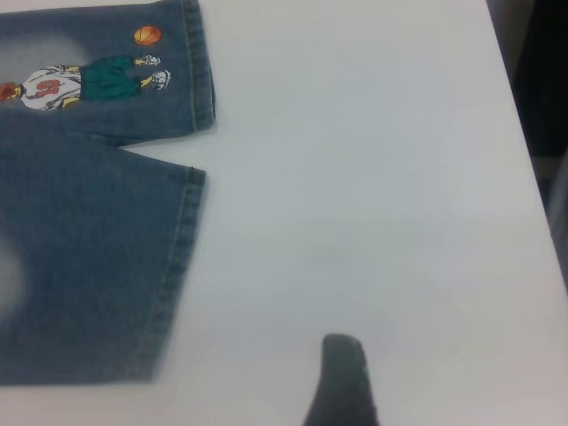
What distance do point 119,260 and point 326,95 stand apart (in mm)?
245

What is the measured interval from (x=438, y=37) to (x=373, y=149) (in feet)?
0.525

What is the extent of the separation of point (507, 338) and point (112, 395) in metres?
0.273

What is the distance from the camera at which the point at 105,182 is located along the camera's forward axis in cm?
51.4

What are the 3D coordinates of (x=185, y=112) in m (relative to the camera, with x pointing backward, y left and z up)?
(-0.558, 0.092, 0.094)

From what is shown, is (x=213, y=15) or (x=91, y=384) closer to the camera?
(x=91, y=384)

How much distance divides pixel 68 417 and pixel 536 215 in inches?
14.79

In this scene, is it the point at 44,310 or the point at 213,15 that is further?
the point at 213,15

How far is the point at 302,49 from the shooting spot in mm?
602

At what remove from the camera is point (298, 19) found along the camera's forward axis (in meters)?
0.628

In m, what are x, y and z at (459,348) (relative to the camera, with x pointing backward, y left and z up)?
(-0.418, -0.120, -0.093)

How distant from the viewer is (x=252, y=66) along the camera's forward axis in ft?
1.942

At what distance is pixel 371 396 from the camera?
1.317 feet

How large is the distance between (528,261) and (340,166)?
16.4 centimetres

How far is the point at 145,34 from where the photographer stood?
62.6 cm

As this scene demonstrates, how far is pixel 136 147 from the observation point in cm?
54.1

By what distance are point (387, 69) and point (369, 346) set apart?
28.3cm

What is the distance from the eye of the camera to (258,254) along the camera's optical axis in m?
0.466

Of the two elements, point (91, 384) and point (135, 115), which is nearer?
point (91, 384)

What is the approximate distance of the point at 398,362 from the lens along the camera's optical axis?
41.3 centimetres

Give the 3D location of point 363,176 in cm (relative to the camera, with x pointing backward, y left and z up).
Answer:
(-50.7, -6.7, 3.1)
